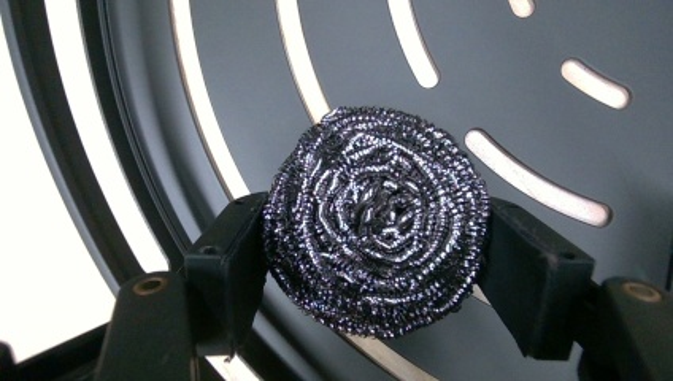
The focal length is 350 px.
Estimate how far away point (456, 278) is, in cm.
7.2
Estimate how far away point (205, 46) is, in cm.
12.8
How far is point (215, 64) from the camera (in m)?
0.128
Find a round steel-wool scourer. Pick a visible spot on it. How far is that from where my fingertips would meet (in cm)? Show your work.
Where the fingertips would meet: at (363, 216), depth: about 11.2 cm
Round steel-wool scourer: at (376, 207), depth: about 7.1 cm
Forward = object depth - fingertip depth = 7.1 - 11.2 = -4.1 cm
Right of the fingertips: about 0.0 cm
Down from the fingertips: about -0.5 cm
Straight-line distance = sqrt(forward^2 + right^2 + down^2) = sqrt((-4.1)^2 + 0.0^2 + (-0.5)^2) = 4.1 cm
